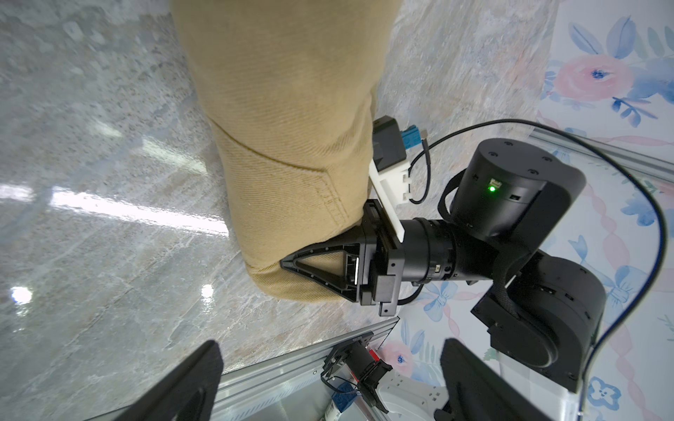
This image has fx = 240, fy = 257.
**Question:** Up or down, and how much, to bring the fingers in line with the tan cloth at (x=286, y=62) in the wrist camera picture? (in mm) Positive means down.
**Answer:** -95

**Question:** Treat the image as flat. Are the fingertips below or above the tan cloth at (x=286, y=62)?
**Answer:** below

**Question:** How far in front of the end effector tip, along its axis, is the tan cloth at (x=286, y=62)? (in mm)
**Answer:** 34

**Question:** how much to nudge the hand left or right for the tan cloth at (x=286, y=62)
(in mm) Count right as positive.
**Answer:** -16

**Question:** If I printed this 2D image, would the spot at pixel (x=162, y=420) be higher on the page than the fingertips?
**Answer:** no

